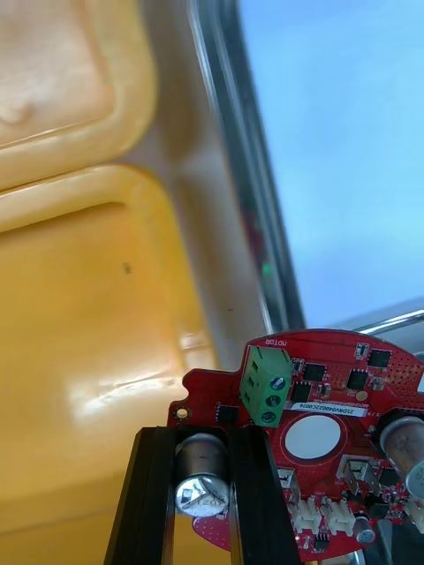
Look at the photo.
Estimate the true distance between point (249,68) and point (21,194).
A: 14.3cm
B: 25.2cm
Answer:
A: 14.3cm
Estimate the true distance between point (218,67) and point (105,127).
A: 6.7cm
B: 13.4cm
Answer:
A: 6.7cm
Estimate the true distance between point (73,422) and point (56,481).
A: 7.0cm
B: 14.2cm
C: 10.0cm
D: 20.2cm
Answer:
A: 7.0cm
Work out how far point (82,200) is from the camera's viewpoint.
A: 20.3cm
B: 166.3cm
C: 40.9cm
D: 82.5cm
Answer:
A: 20.3cm
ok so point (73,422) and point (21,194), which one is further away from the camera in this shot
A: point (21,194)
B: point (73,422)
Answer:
B: point (73,422)
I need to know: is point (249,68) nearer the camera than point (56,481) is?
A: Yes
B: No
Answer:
A: Yes
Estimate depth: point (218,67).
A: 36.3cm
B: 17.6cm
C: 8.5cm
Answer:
B: 17.6cm
